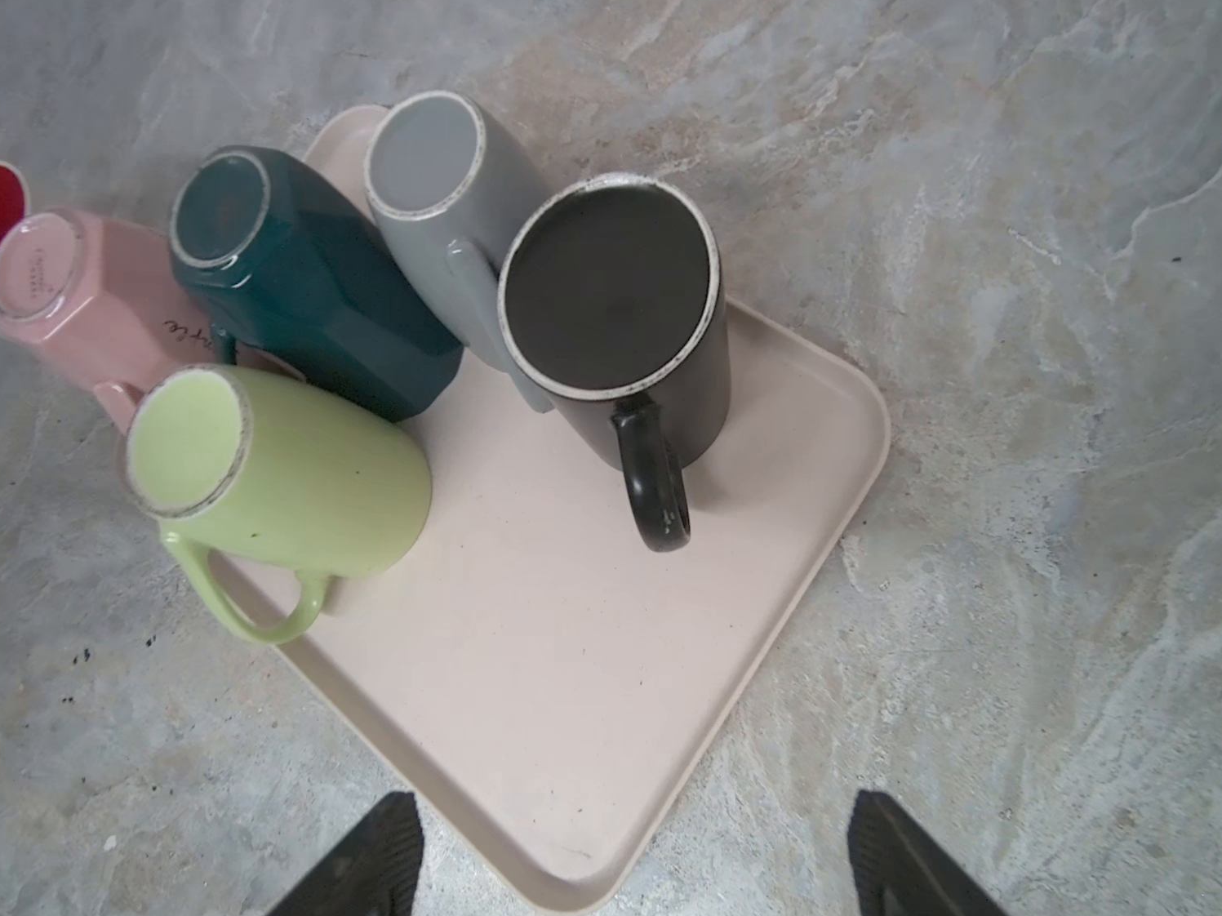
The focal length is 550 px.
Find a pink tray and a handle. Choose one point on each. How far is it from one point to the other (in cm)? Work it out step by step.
Pink tray: at (541, 664), depth: about 27.1 cm
Handle: at (655, 487), depth: about 19.1 cm
Offset in the image plane: about 9.4 cm
Depth offset = 27.1 - 19.1 = 8.0 cm
Distance = sqrt(offset in the image plane^2 + depth offset^2) = sqrt(9.4^2 + 8.0^2) = 12.3 cm
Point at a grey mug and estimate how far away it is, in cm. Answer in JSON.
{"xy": [455, 184], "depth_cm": 20.3}
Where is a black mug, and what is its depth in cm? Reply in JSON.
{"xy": [612, 280], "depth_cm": 19.0}
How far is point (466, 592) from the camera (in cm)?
28.6
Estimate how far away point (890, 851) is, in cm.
8.3
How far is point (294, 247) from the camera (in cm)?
21.1
